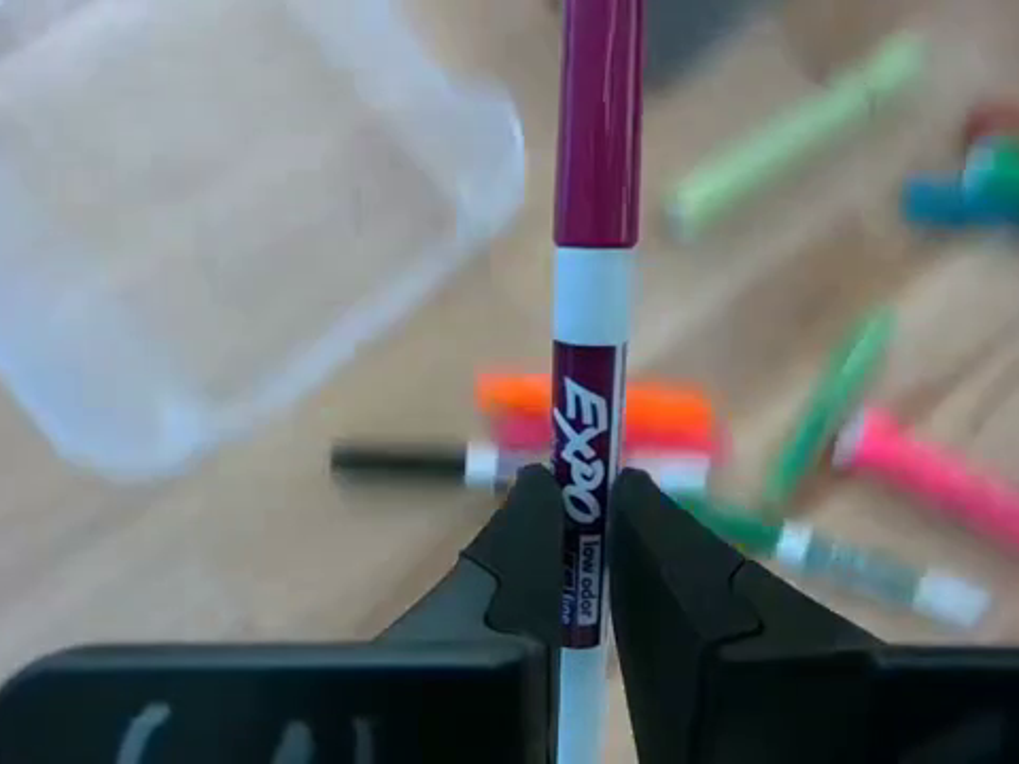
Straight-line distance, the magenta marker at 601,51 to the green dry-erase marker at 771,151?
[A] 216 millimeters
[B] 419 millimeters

[A]

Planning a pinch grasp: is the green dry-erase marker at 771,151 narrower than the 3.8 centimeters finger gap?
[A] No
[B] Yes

[B]

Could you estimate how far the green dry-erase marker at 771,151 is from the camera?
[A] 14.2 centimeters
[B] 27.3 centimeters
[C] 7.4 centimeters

[B]

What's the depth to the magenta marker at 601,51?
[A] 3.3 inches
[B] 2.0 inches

[A]

